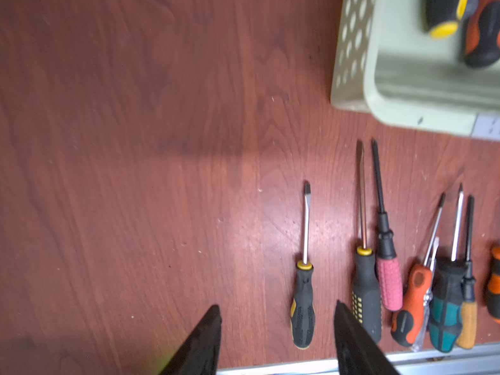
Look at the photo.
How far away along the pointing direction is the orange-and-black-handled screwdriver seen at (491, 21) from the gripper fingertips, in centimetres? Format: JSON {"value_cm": 13.4}
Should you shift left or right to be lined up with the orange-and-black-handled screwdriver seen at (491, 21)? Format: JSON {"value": "right"}
